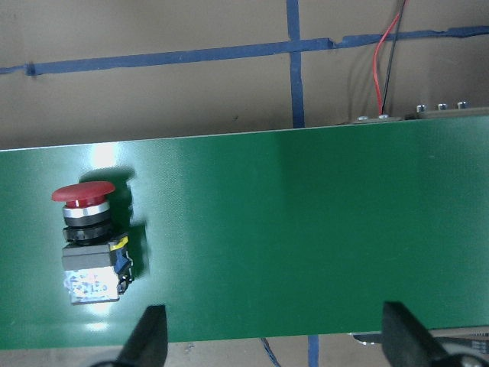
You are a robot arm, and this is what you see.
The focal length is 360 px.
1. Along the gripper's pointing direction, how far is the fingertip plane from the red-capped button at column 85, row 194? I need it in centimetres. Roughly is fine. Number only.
8
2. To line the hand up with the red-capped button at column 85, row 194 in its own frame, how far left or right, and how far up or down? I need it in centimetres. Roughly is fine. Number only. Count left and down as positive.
(12, -4)
